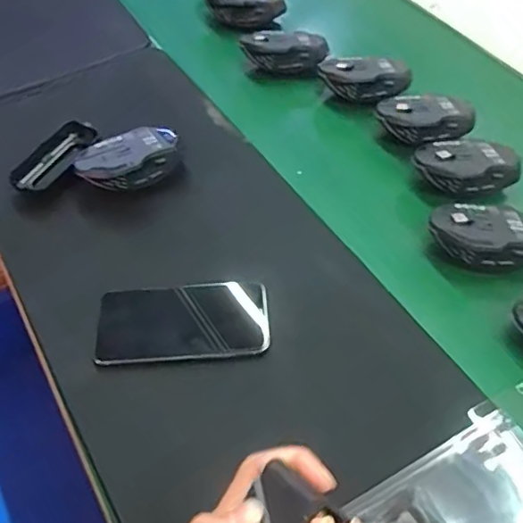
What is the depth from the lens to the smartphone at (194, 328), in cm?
51.1
